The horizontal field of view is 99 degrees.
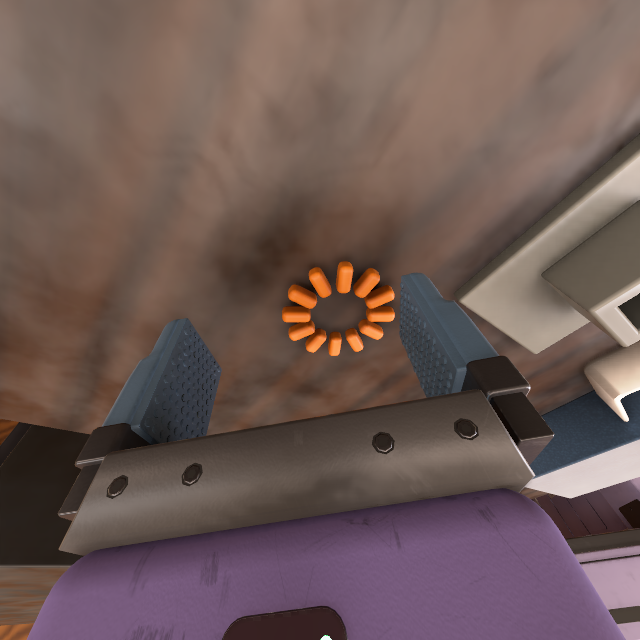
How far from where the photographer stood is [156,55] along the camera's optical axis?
9.5 cm

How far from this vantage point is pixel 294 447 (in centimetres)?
6.1

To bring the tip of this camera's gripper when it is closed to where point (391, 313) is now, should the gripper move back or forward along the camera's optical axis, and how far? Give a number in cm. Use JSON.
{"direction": "forward", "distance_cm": 4.0}

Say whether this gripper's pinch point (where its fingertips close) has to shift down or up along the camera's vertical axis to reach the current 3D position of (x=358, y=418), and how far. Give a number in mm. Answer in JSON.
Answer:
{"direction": "down", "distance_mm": 20}

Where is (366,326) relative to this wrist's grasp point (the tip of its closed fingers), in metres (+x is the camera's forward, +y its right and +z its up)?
(0.045, 0.039, -0.001)

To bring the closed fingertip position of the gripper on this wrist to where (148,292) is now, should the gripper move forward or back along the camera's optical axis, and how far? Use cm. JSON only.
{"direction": "forward", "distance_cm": 2.5}

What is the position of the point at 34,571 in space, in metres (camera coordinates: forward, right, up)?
(0.236, -0.248, -0.219)

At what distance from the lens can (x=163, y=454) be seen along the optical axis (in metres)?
0.066

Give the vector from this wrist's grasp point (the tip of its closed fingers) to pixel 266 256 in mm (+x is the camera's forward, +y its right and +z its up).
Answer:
(17, -20, 38)

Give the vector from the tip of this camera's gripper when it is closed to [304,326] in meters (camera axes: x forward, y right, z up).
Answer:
(0.042, -0.001, -0.001)

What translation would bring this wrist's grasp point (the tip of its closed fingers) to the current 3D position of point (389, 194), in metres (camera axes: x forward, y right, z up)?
(0.001, 0.043, 0.065)

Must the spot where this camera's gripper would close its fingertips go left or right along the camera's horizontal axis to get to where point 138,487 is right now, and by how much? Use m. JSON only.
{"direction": "left", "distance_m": 0.032}

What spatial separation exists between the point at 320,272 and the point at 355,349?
66mm

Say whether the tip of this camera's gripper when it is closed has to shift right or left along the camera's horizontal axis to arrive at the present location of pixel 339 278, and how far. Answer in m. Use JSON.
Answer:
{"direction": "right", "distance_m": 0.020}

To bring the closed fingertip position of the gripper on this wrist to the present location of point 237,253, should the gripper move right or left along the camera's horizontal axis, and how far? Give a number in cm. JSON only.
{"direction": "left", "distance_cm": 3.5}

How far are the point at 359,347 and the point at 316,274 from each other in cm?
6.6

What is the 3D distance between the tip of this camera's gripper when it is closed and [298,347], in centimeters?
6.8

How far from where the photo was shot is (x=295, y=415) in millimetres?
257

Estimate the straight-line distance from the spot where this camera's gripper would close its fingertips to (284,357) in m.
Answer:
0.077

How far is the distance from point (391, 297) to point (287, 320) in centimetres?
6.4
